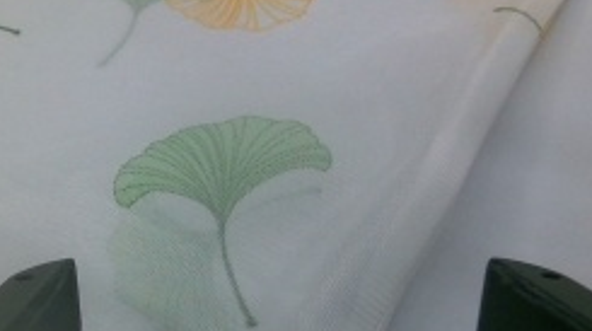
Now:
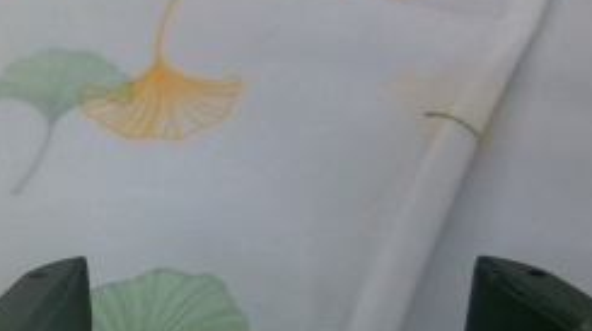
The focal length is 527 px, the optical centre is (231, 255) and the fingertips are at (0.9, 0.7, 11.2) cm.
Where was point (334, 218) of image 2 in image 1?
[408, 87]
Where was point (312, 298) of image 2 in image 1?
[391, 141]
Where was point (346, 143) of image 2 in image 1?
[419, 33]
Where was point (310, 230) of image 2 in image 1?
[386, 95]
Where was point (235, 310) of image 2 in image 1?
[320, 145]
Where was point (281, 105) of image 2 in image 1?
[355, 6]
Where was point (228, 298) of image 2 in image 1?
[313, 136]
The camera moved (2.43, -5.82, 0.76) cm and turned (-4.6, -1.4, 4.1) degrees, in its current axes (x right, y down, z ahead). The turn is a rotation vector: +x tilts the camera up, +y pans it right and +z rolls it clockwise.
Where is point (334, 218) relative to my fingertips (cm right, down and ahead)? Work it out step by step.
In image 1: (408, 87)
Lens distortion: small
With the camera's turn undone = (408, 87) rotated by (4.6, 1.4, -4.1) degrees = (414, 24)
Shift in y = 24 - 218 = -194 px
Pixels from centre = 24 - 255 = -231 px
Depth = (focal length * move down - pixels from centre * move ahead) / shift = (527 * (-5.82) - (-231) * 0.76) / (-194) = (-3067.14 - (-175.56)) / (-194) = -2891.58 / (-194) = 14.9 cm
Right of the camera = (x - centre x) * depth / focal length = (334 - 231) * 14.9 / 527 = 2.9 cm
Down from the camera = (y - centre y) * depth / focal length = (218 - 255) * 14.9 / 527 = -1.0 cm
From the fingertips = (right, down, depth) - fingertips = (2.9, -1.0, 14.9) - (0.9, 0.7, 11.2) = (2.0, -1.7, 3.7) cm
Is that point where the fingertips would close? no
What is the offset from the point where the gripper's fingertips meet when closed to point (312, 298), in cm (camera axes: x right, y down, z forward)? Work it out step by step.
In image 1: (391, 141)
Lens distortion: small
With the camera's turn undone = (391, 141) rotated by (4.6, 1.4, -4.1) degrees = (398, 83)
Shift in y = 83 - 298 = -215 px
Pixels from centre = 83 - 255 = -172 px
Depth = (focal length * move down - pixels from centre * move ahead) / shift = (527 * (-5.82) - (-172) * 0.76) / (-215) = (-3067.14 - (-130.72)) / (-215) = -2936.42 / (-215) = 13.7 cm
Right of the camera = (x - centre x) * depth / focal length = (312 - 231) * 13.7 / 527 = 2.1 cm
Down from the camera = (y - centre y) * depth / focal length = (298 - 255) * 13.7 / 527 = 1.1 cm
From the fingertips = (right, down, depth) - fingertips = (2.1, 1.1, 13.7) - (0.9, 0.7, 11.2) = (1.2, 0.4, 2.5) cm
Is that point where the fingertips would close? no
